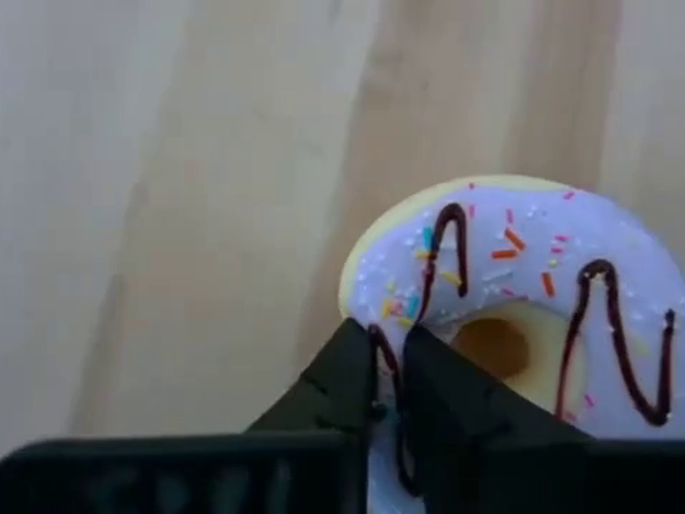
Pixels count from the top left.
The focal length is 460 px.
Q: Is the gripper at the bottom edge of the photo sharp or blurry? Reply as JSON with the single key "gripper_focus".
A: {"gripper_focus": "blurry"}
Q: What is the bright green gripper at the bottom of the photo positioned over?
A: The gripper is black, not green.
Q: What's the distance to point (180, 404) from the camera position? Tell me briefly.
A: Along the camera's viewing axis, point (180, 404) is 0.109 m out.
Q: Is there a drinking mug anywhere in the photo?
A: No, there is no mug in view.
Q: From where the camera is, is point (425, 476) the more distant one compared to the white-purple sprinkled donut @ (558, 286)? (yes/no)
A: No
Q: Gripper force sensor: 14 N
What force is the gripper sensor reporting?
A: 14 N
Q: does point (13, 204) sit further than 0.2 m away from the lens
(yes/no)
A: No
